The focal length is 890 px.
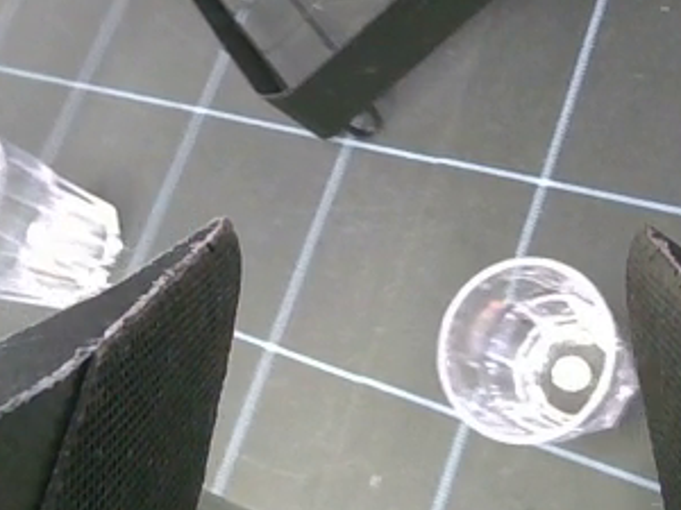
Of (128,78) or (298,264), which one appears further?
(128,78)

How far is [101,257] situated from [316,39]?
0.169 metres

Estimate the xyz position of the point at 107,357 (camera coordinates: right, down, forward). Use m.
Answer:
(-0.023, 0.010, 0.096)

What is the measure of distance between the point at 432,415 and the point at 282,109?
149 mm

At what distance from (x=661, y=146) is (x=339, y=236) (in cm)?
16.0

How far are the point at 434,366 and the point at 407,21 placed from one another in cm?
15.4

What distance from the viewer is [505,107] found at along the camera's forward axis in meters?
0.412

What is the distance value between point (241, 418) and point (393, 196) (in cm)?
12.7

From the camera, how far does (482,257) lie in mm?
399

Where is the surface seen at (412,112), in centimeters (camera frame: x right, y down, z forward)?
(3.6, -7.1, 43.8)

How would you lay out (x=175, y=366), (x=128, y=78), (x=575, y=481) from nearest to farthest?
(x=175, y=366) → (x=575, y=481) → (x=128, y=78)

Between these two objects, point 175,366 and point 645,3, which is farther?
point 645,3

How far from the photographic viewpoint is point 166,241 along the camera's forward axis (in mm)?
496

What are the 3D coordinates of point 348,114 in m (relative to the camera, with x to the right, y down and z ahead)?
(0.004, -0.067, 0.423)

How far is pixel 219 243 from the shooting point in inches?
5.48

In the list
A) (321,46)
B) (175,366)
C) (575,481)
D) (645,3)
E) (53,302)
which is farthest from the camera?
(53,302)

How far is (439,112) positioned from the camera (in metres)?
0.430

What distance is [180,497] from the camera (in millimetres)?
124

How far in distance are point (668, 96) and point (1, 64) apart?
0.447 metres

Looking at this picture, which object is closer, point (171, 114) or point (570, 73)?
point (570, 73)

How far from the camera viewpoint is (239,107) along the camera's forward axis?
19.52 inches

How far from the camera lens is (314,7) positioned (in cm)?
48.7

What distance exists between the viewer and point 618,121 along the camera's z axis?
0.381 meters
